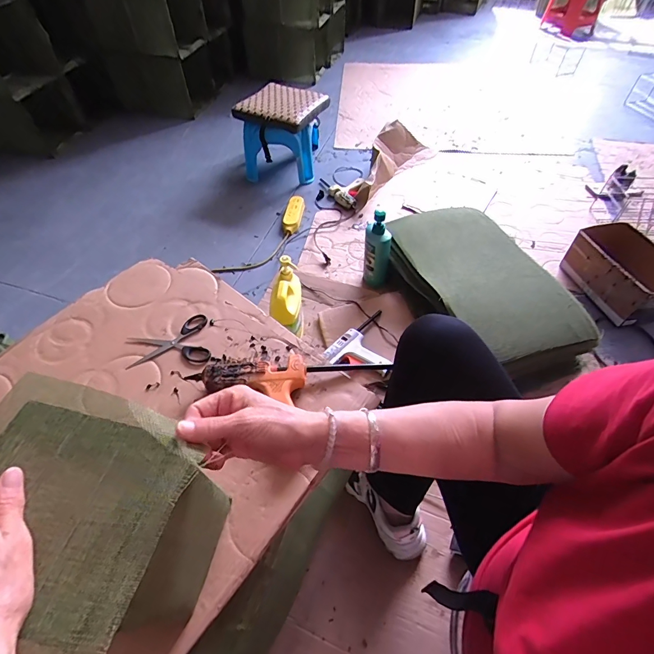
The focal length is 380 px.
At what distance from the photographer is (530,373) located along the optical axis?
0.927m

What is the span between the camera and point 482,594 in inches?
16.06

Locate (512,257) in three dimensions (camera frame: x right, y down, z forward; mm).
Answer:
(527, -198, 1077)

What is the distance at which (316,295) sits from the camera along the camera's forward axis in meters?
1.164

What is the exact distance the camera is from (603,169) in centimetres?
156.5

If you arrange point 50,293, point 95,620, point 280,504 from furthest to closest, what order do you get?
point 50,293
point 280,504
point 95,620

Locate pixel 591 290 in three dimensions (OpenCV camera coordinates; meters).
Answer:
(0.779, -0.107, 1.120)

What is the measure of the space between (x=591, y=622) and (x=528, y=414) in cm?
16.3

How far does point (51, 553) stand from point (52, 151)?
6.591 ft

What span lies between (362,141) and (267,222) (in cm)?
69.1

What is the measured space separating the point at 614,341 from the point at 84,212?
73.13 inches

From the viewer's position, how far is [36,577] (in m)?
0.260

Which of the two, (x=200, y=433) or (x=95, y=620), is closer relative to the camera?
(x=95, y=620)

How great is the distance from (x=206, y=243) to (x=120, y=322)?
2.369 ft

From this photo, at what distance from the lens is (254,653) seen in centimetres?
66.5

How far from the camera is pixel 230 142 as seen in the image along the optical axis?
1695 millimetres

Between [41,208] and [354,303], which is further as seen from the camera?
[41,208]

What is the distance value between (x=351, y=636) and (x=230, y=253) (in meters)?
1.107

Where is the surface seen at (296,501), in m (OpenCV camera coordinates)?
(-0.041, 0.237, 0.516)

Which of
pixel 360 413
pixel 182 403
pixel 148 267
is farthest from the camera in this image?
pixel 148 267

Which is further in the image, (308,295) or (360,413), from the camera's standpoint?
(308,295)

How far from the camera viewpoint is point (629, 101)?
6.044 feet

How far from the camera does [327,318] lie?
109.3 cm
